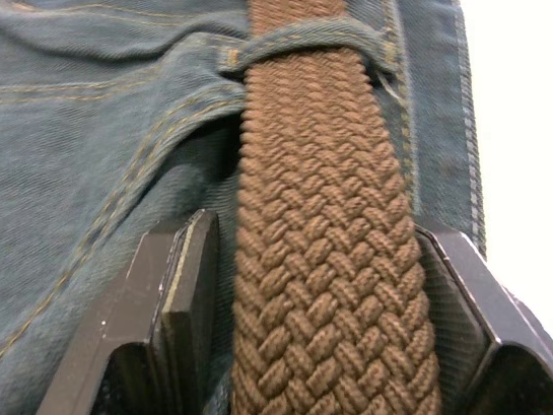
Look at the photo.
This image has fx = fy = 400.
In camera coordinates, the point at 428,178 has a depth of 4.3 inches.
A straight line from the point at 437,263 to the woven strap at 330,313 would be 0.8 inches long.
Taking depth into account, the point at 72,309 and the point at 424,95 are 4.4 inches apart.
From the lens, the point at 78,241 is about 3.5 inches away.
The depth gap between the point at 72,309 and the farther point at 424,95 is 2.0 inches.
From the viewpoint of this photo, the woven strap at 330,313 is 2.4 inches away.
